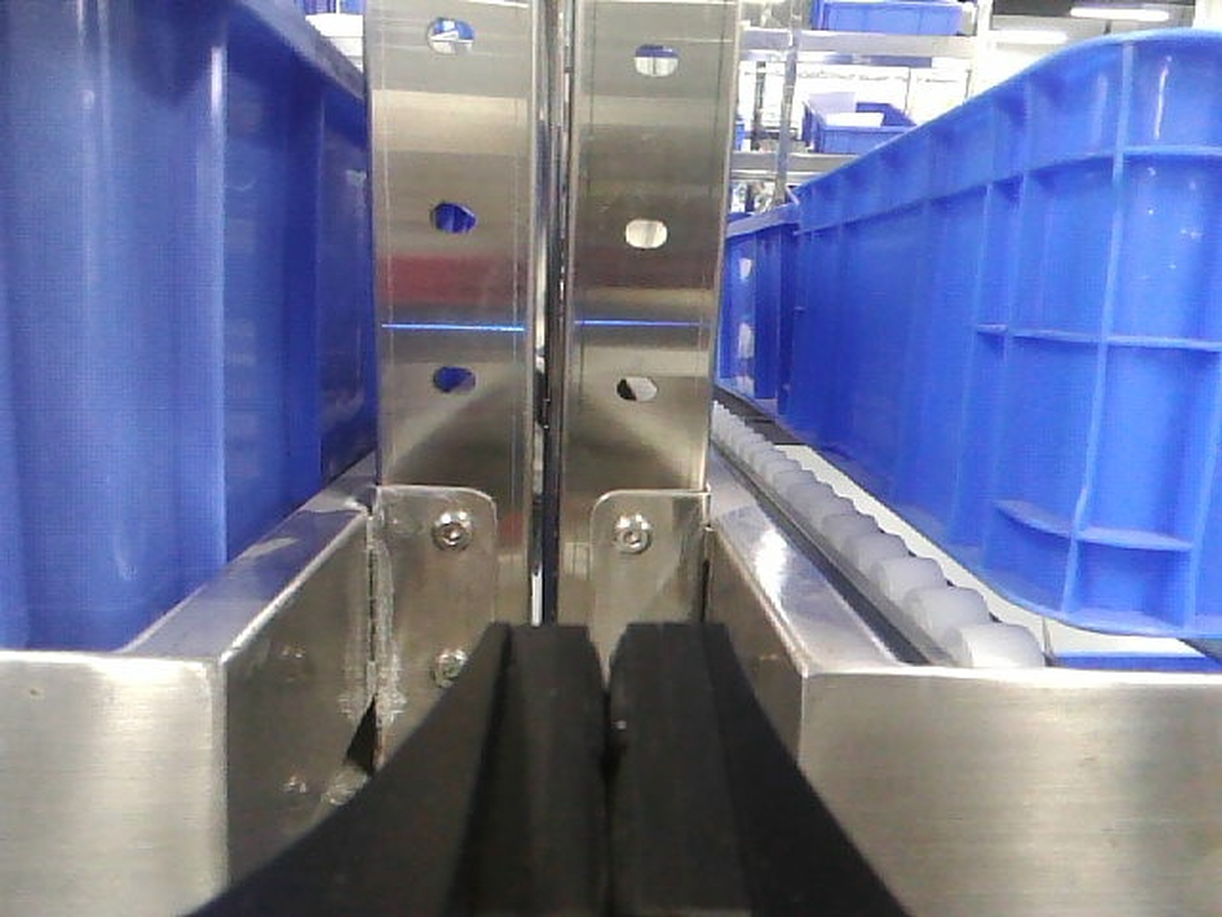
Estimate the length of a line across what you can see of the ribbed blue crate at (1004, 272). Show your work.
Actual span ≈ 16.0 cm
Edges: (1004, 85), (1004, 593)
Apparent span = 593 - 85 = 508 px
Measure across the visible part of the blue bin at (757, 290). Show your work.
Actual span ≈ 14.8 cm
Edges: (750, 396), (763, 215)
Apparent span = √((763 - 750)² + (396 - 215)²) = 181 px
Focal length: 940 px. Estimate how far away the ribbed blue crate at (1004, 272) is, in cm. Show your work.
Depth = focal length × actual span / apparent span = 940 × 16.0 / 508 = 29.6 cm
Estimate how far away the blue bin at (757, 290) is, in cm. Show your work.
Depth = focal length × actual span / apparent span = 940 × 14.8 / 181 = 76.9 cm
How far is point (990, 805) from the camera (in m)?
0.199
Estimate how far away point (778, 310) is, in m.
0.644
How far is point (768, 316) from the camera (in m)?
0.682
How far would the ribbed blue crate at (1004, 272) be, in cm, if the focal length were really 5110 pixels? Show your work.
Depth = focal length × actual span / apparent span = 5110 × 16.0 / 508 = 160.9 cm
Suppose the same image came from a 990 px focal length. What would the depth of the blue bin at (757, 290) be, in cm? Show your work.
Depth = focal length × actual span / apparent span = 990 × 14.8 / 181 = 81.0 cm
